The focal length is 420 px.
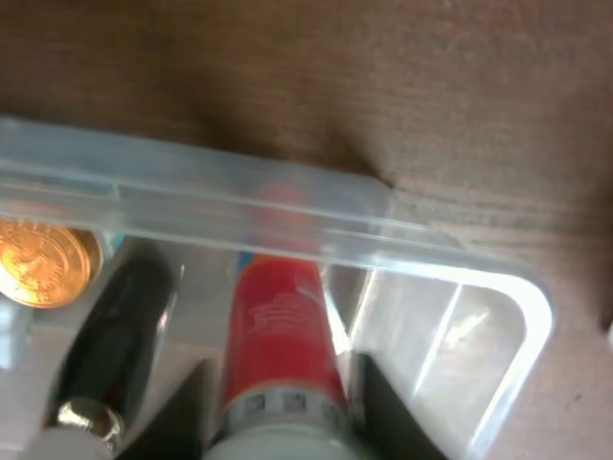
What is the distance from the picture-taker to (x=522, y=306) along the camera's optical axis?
0.362 feet

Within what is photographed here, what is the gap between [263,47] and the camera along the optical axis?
0.169 m

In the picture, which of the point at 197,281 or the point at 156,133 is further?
the point at 197,281

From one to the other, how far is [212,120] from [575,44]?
0.512 ft

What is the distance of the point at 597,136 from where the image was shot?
7.96 inches

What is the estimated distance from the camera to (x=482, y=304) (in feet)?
0.444

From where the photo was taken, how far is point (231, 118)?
0.588ft

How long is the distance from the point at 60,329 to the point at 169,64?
0.154 metres

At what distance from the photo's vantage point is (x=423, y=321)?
0.542ft

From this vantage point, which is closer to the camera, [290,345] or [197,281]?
[290,345]

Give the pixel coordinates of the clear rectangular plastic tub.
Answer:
(179, 173)

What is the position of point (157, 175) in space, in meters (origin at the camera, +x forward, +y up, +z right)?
(0.186, 0.025, -0.069)

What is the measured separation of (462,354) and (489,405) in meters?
0.018

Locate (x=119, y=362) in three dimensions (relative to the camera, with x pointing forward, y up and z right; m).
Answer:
(0.144, -0.048, -0.068)

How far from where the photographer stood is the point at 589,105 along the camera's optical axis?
7.70 inches

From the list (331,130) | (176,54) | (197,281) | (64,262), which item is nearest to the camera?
(64,262)

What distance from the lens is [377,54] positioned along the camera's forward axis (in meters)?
0.175

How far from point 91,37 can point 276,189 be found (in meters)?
0.100
